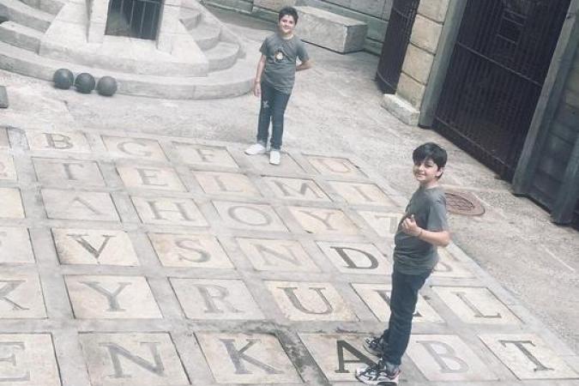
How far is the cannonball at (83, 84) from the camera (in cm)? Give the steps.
Edges: (74, 83), (95, 83)
Actual size ≈ 31.7 cm
Size in the image = 95 - 74 = 21 px
Focal length ≈ 810 px
Distance = focal length · actual size / size in the image = 810 · 31.7 / 21 = 1222.7 cm
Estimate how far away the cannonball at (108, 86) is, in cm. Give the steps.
Edges: (96, 86), (117, 86)
Actual size ≈ 31.5 cm
Size in the image = 117 - 96 = 21 px
Distance = focal length · actual size / size in the image = 810 · 31.5 / 21 = 1215.0 cm
